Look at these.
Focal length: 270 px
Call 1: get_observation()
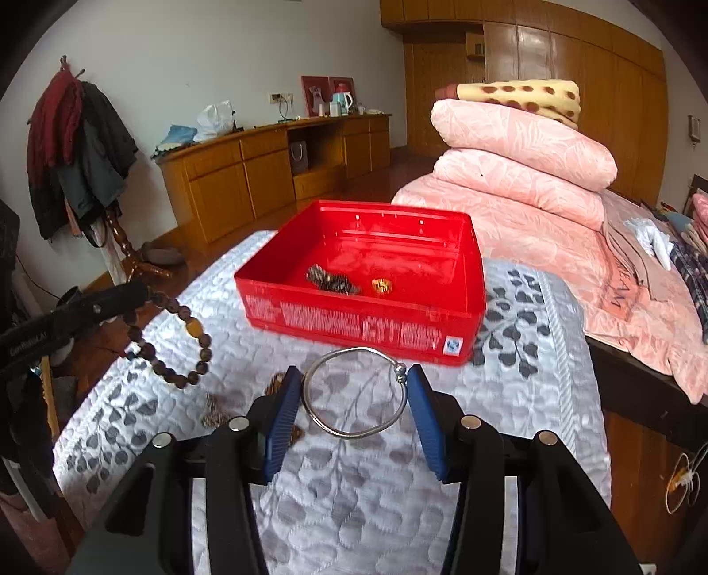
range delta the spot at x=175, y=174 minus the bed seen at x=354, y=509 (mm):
1072
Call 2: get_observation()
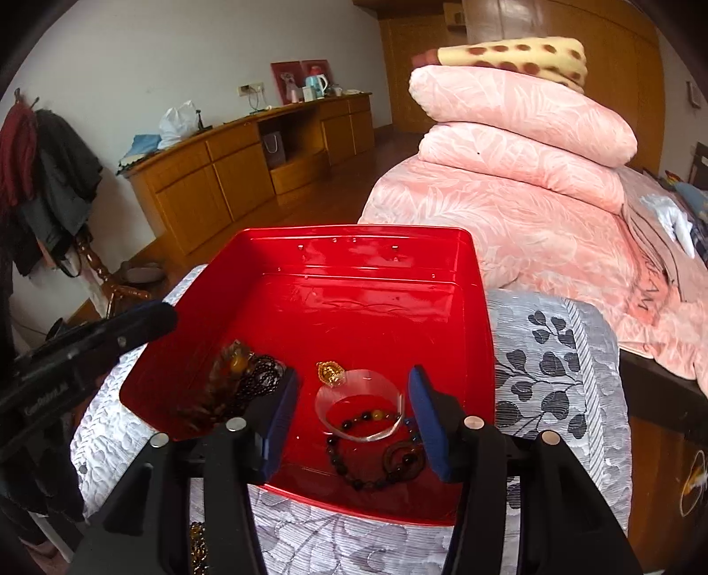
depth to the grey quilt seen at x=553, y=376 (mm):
180
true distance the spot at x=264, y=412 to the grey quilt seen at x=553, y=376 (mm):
224
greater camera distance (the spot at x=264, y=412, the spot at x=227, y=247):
spot at x=227, y=247
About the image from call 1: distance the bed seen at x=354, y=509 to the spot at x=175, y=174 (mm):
1753
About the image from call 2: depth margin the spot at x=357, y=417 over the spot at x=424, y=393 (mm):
92
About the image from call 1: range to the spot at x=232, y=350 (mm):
276
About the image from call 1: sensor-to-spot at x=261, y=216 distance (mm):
1710
